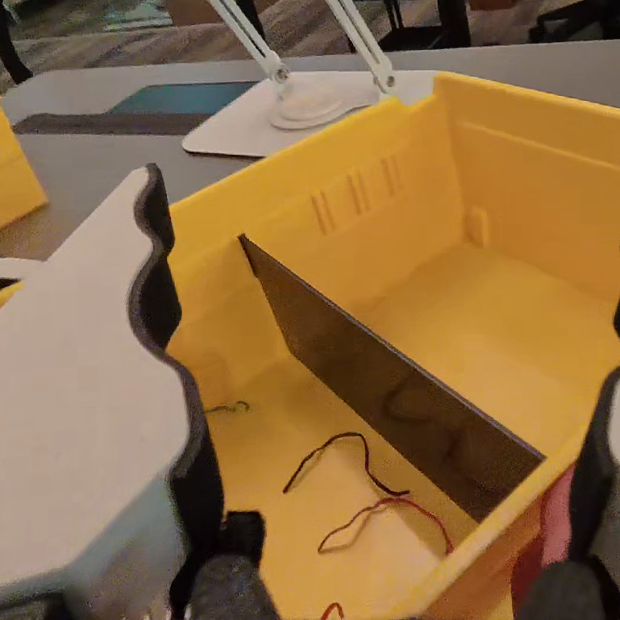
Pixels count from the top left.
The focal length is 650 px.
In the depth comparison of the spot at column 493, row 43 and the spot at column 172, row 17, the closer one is the spot at column 493, row 43.
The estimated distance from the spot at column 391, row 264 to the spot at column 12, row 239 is 366 mm.
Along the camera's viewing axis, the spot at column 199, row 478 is 78 mm out.
